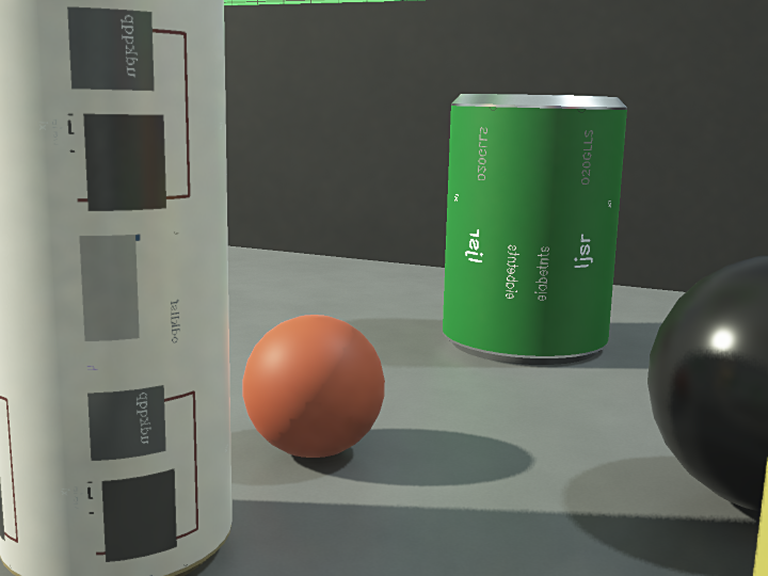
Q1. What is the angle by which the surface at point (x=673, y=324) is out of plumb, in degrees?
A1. around 27 degrees

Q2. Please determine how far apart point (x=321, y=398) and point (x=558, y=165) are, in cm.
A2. around 15 cm

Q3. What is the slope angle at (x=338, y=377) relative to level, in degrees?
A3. around 64 degrees

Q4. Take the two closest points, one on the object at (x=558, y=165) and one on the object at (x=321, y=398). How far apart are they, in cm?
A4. around 10 cm

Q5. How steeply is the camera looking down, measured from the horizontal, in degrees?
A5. around 12 degrees

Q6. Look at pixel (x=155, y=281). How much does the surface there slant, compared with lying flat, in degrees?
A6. around 90 degrees

